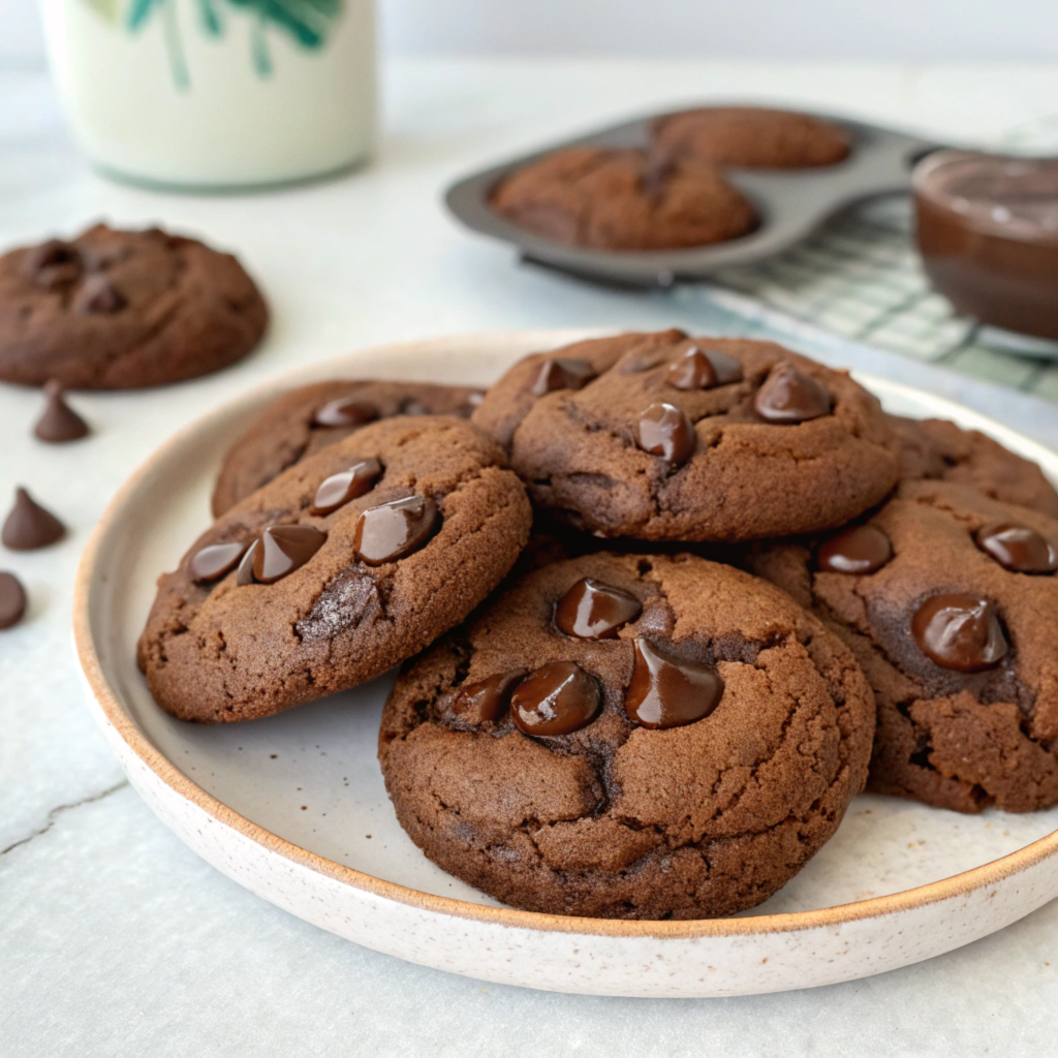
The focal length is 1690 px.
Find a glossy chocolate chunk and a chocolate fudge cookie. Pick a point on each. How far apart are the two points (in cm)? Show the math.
Glossy chocolate chunk: at (670, 689), depth ≈ 25.5 cm
Chocolate fudge cookie: at (628, 741), depth ≈ 25.4 cm
Gap in the image plane ≈ 1.0 cm
Depth gap = 25.5 − 25.4 = 0.1 cm
Total distance = √(gap in the image plane² + depth gap²) = √(1.0² + 0.1²) = 1.0 cm
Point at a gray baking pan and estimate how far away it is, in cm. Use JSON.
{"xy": [763, 186], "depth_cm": 50.8}
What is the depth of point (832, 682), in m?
0.268
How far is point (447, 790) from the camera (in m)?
0.256
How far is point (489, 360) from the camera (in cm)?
38.2
